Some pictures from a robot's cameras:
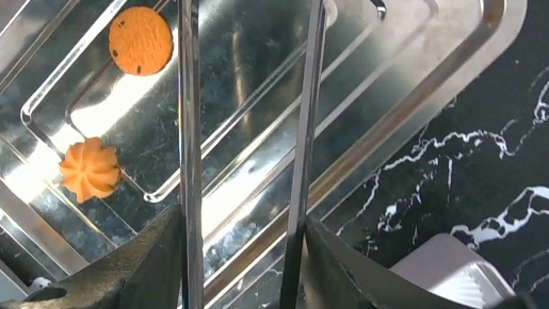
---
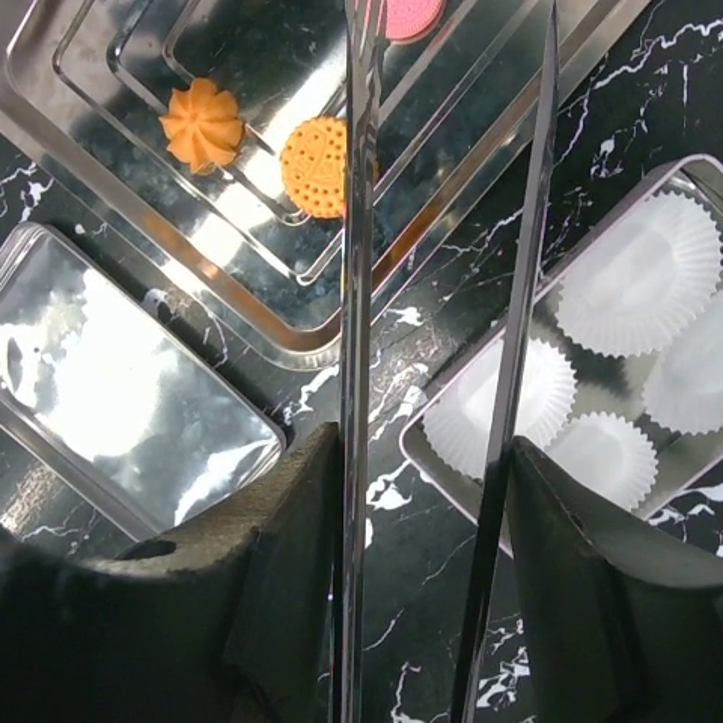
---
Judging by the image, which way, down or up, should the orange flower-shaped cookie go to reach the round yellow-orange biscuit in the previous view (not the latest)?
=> up
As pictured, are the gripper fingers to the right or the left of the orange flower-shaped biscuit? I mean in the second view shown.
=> right
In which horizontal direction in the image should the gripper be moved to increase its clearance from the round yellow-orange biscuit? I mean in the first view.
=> right
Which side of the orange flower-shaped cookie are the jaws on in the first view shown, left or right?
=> right
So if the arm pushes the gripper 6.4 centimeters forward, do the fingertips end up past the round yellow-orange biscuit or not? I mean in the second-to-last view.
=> no
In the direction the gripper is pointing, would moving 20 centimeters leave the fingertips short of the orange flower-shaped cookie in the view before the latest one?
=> no
